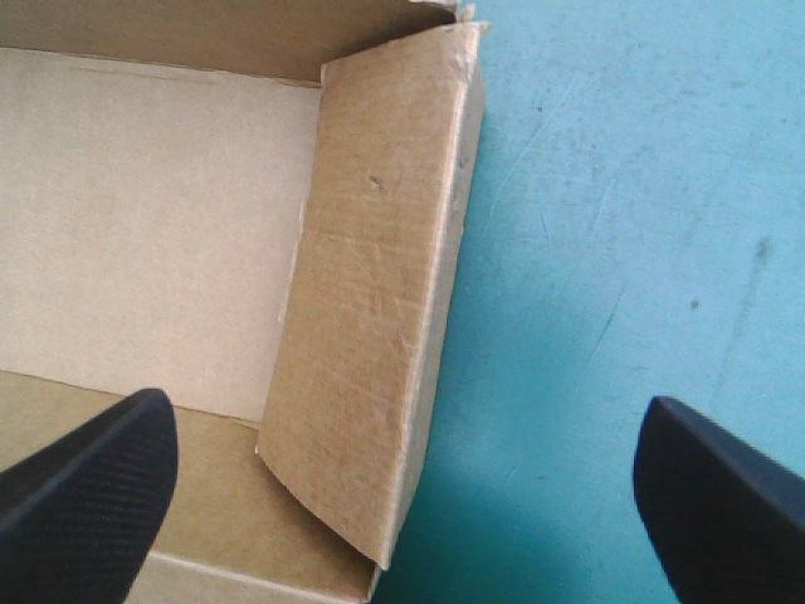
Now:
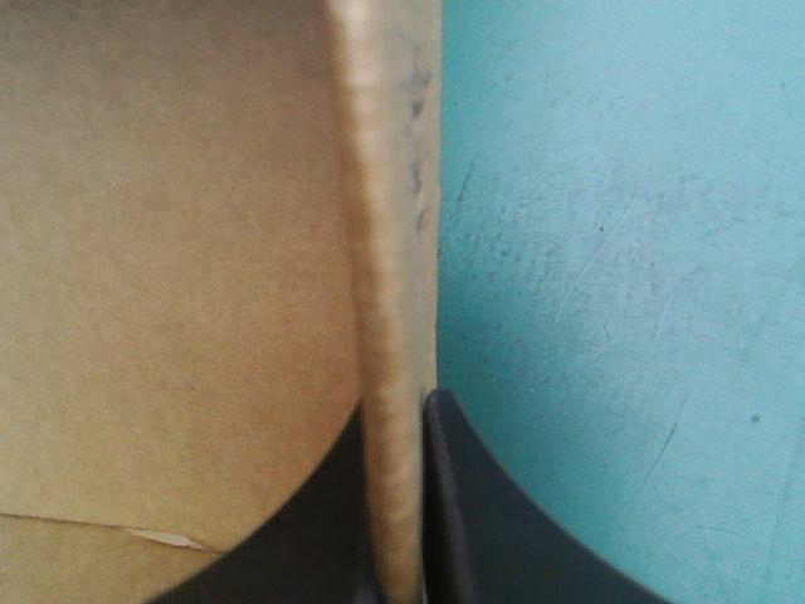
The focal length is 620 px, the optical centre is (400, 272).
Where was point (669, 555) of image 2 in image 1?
[604, 443]
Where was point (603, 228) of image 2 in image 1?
[541, 108]
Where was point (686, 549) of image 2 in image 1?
[620, 436]
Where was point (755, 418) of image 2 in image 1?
[695, 304]
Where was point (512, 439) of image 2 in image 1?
[448, 338]
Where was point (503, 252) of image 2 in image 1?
hidden
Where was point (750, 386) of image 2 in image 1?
[690, 272]
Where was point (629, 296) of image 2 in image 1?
[569, 182]
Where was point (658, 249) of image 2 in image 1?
[600, 129]
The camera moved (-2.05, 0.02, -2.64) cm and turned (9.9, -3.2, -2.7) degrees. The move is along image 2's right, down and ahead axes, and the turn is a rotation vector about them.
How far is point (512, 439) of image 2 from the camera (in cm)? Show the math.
In image 1: (448, 338)
Lens distortion: small
Without the rotation = (448, 338) rotated by (-9.9, 3.2, 2.7) degrees = (479, 453)
Parallax in x = 479 - 512 = -33 px
Pixels from centre = 479 - 400 = 79 px
Depth = (focal length · move right - pixels from centre · move ahead) / parallax = (620 · (-2.05) - 79 · (-2.64)) / (-33) = (-1271 - (-208.56)) / (-33) = -1062.44 / (-33) = 32.2 cm
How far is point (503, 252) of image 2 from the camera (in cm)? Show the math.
In image 1: hidden, so can't triangulate
Depth ≈ 34.6 cm
